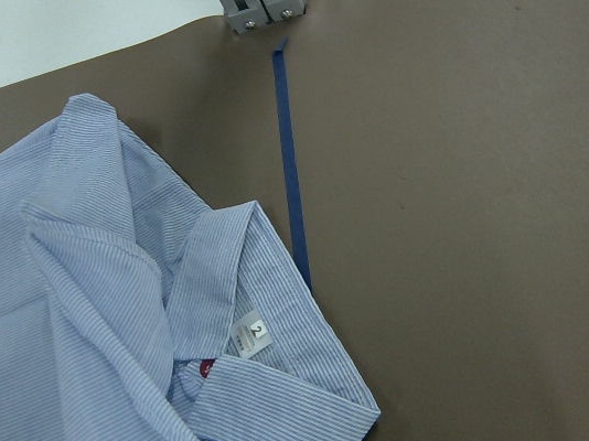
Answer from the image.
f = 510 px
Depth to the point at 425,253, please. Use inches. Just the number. 12.8
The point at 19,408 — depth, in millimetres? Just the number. 369
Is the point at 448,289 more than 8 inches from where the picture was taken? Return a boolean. True
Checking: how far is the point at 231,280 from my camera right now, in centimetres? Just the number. 35.1
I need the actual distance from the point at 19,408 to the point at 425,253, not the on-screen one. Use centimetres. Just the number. 30.4
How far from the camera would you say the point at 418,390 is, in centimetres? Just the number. 29.7
